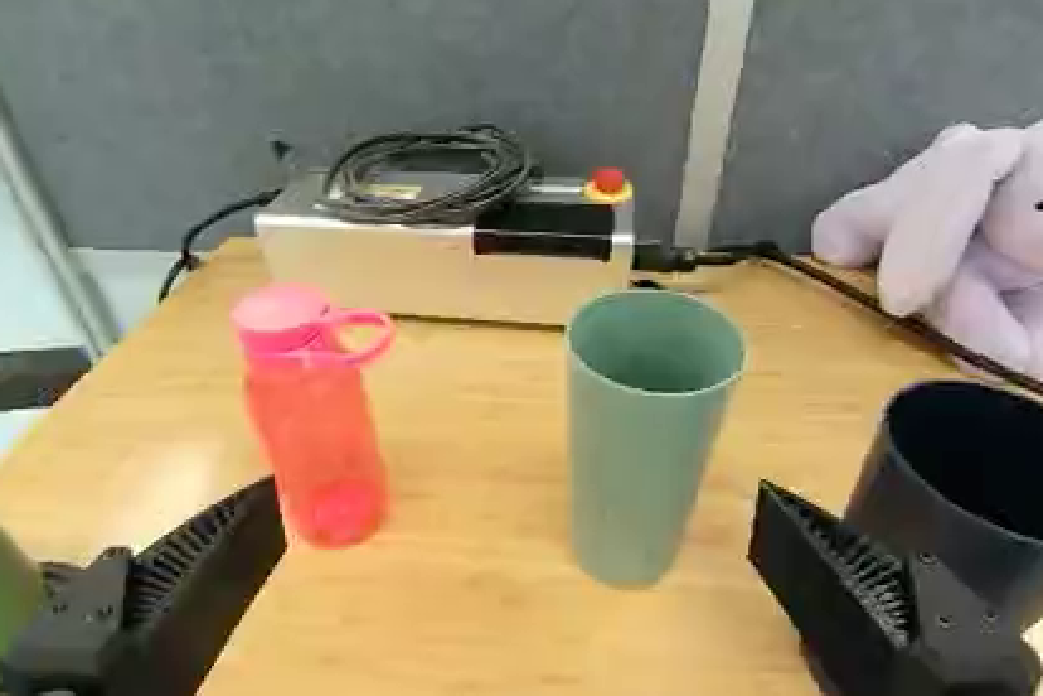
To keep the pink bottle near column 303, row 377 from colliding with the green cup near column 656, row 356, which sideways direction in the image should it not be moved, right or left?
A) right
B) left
A
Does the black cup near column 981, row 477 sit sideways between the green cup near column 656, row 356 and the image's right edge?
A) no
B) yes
B
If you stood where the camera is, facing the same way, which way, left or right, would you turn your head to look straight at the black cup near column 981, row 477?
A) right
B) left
A
